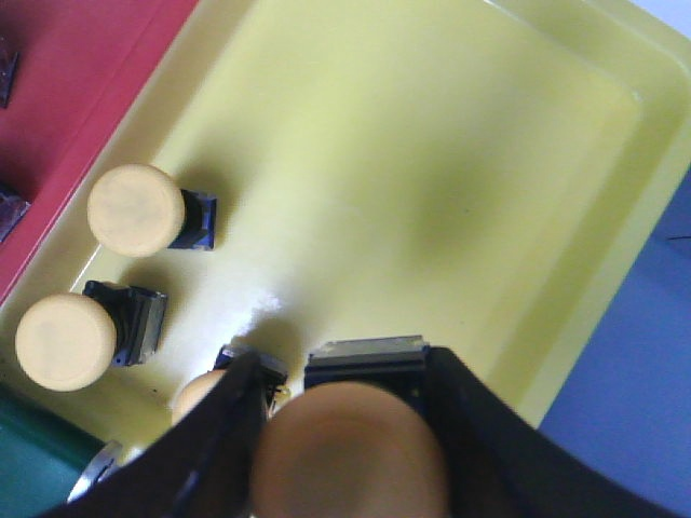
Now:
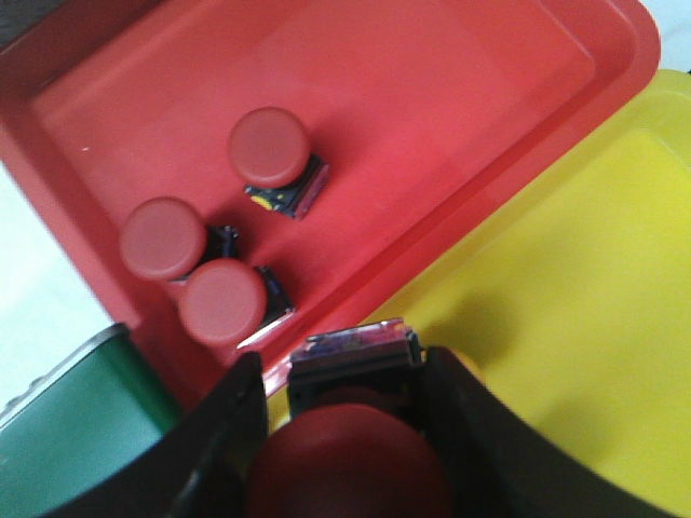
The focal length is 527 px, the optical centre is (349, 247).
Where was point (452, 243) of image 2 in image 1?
[148, 66]
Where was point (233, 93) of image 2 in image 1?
out of view
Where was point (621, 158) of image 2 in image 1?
out of view
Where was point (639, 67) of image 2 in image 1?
out of view
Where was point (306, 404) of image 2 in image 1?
on the gripper
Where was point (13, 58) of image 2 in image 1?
out of view
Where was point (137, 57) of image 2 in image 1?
out of view
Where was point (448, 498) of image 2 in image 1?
on the gripper
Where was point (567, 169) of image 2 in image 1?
out of view
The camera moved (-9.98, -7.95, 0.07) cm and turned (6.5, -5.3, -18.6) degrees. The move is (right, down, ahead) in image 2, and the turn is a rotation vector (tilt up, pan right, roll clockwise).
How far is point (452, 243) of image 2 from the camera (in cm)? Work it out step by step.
In image 1: (148, 66)
Lens distortion: small
Without the rotation = (148, 66) rotated by (-6.5, 5.3, 18.6) degrees = (262, 90)
Shift in x = 262 - 452 = -190 px
Pixels from centre = 262 - 349 = -87 px
Depth = (focal length · move right - pixels from centre · move ahead) / shift = (527 · (-9.98) - (-87) · 0.07) / (-190) = (-5259.46 - (-6.09)) / (-190) = -5253.37 / (-190) = 27.6 cm
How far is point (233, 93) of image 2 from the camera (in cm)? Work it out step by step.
In image 1: out of view, so can't triangulate
Depth by eye ≈ 32.7 cm
